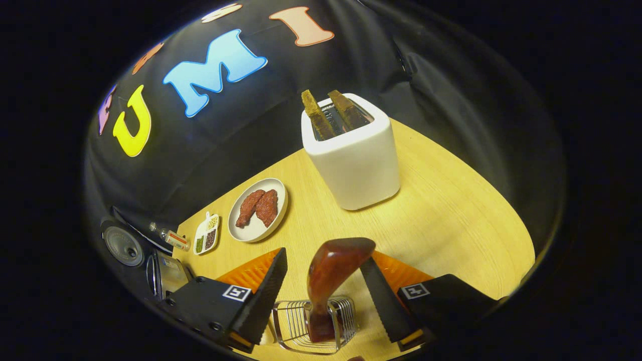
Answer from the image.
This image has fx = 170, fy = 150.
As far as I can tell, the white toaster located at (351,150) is 17.7 cm from the camera.
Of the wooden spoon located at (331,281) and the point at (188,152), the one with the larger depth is the point at (188,152).
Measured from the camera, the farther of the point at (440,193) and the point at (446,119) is the point at (446,119).
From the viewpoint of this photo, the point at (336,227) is 27.2 cm away.
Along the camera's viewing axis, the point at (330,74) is 45.6 cm out.
